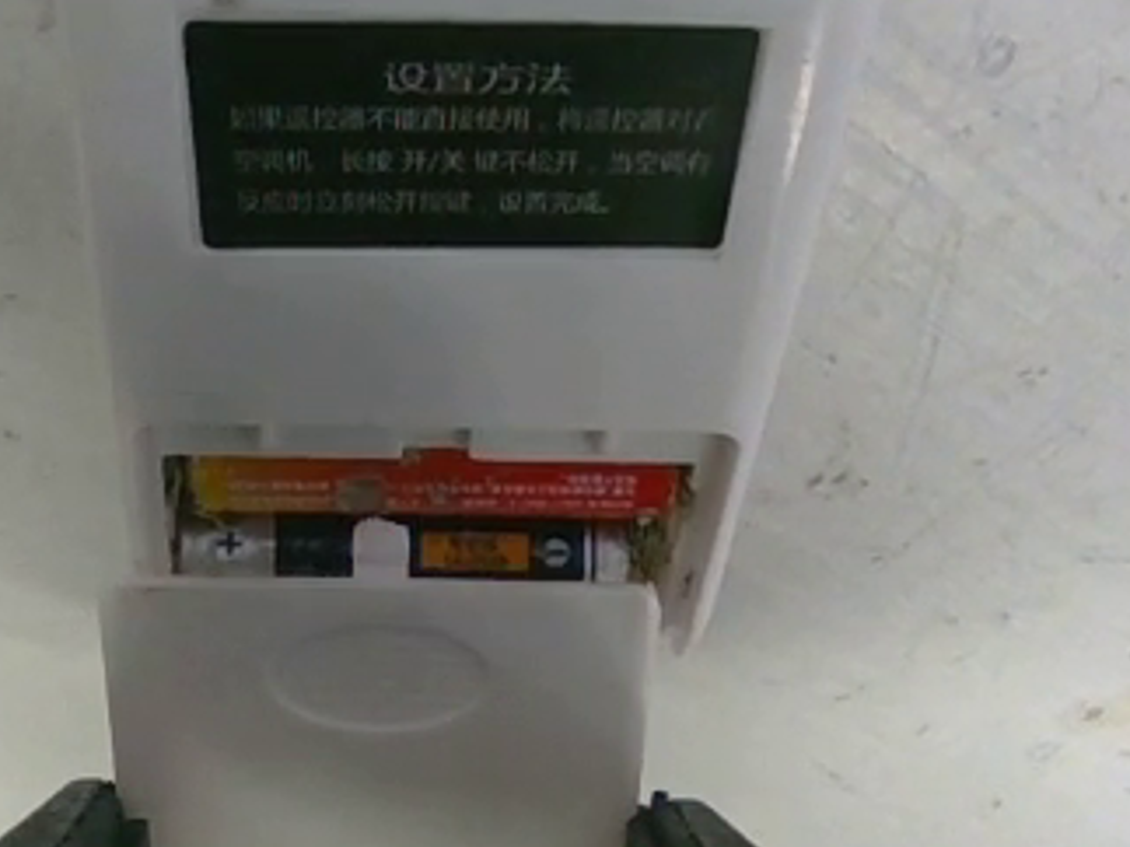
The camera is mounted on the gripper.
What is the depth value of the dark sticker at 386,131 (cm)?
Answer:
10.0 centimetres
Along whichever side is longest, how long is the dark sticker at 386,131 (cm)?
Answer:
3.7 centimetres
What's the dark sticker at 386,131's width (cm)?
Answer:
1.5 centimetres
